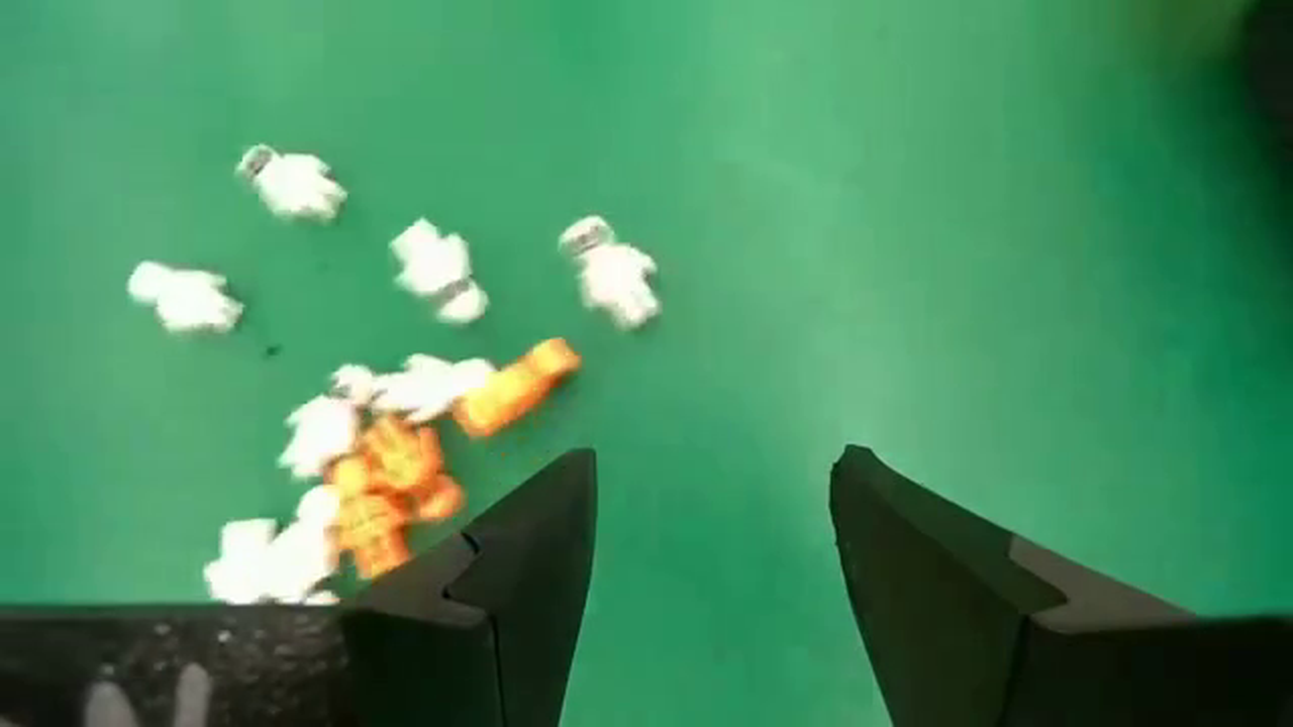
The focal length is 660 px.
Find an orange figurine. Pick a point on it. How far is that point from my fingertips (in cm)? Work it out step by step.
Where the fingertips would meet: at (709, 478), depth ≈ 10.9 cm
Orange figurine: at (500, 402), depth ≈ 18.7 cm
Forward = object depth − fingertip depth = 18.7 − 10.9 = 7.8 cm
Right of the fingertips ≈ -5.2 cm
Down from the fingertips ≈ -0.8 cm
Total distance = √(forward² + right² + down²) = √(7.8² + (-5.2)² + (-0.8)²) = 9.4 cm
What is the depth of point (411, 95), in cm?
22.6
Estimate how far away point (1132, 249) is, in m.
0.19
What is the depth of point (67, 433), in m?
0.22
